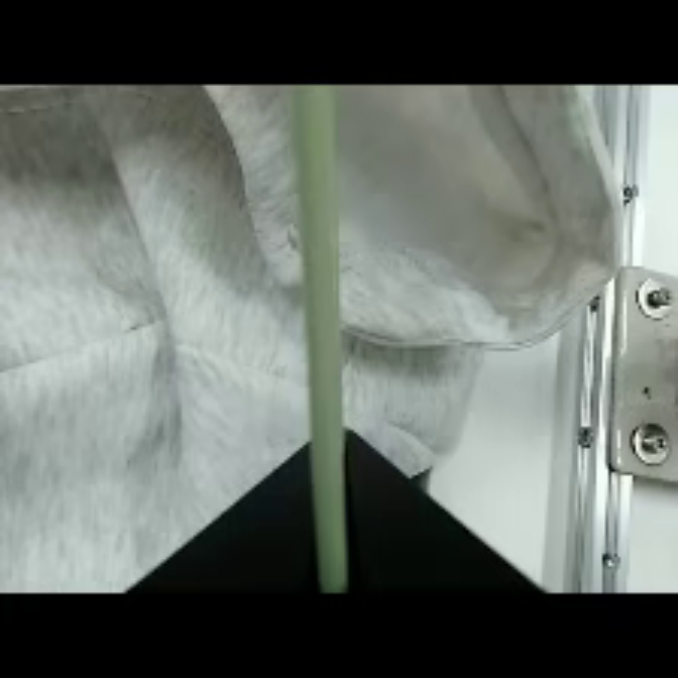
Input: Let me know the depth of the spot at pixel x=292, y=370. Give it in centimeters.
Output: 25.3 cm
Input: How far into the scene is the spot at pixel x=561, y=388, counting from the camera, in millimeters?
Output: 325 mm
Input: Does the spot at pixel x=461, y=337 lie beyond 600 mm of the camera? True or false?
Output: false
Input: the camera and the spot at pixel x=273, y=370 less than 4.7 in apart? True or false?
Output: false
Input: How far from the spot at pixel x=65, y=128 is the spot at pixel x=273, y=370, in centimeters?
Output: 12.0 cm
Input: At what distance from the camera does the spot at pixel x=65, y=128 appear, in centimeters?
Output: 26.9 cm
